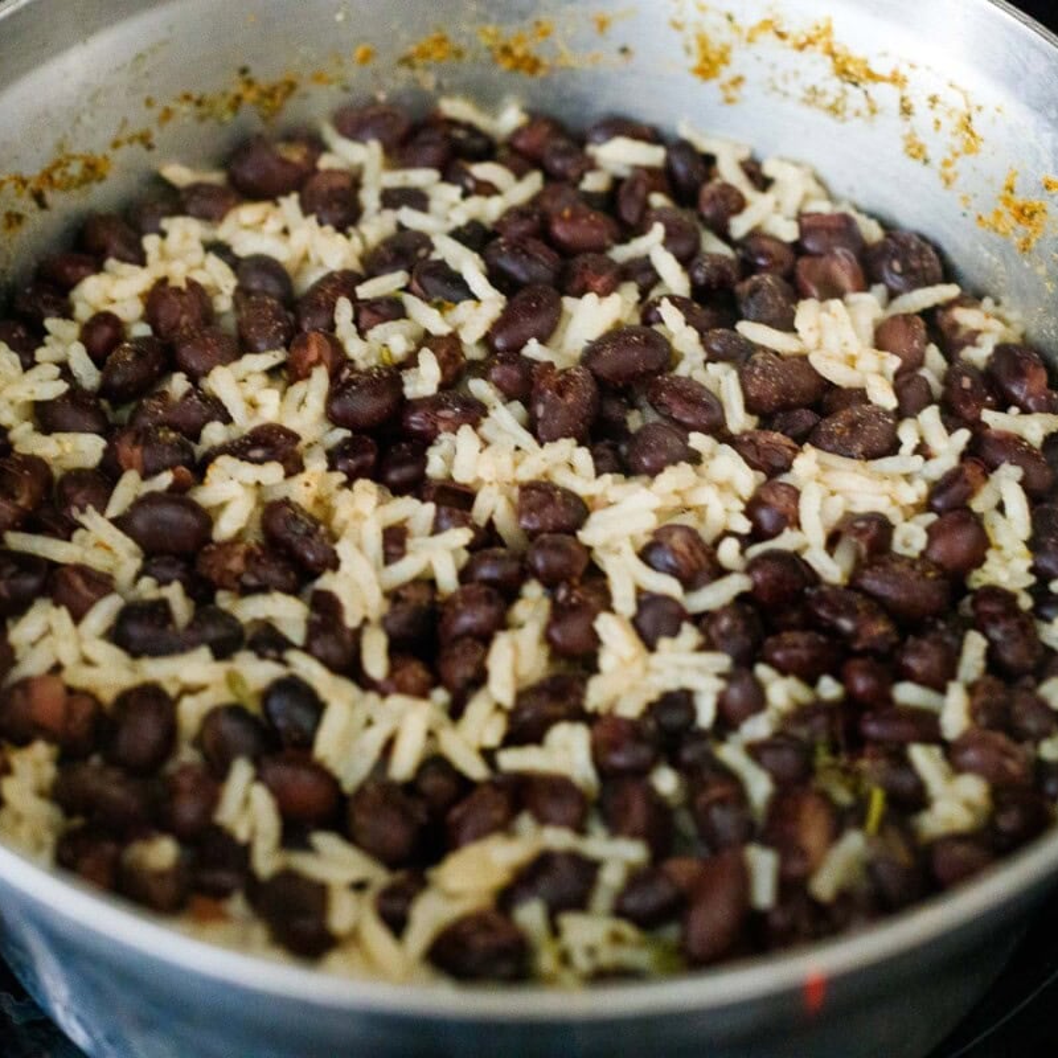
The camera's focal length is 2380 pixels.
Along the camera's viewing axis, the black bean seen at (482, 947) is 32.2 cm out.
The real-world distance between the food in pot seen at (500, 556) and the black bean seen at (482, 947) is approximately 7.2 cm.
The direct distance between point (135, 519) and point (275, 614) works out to 3.0 cm.
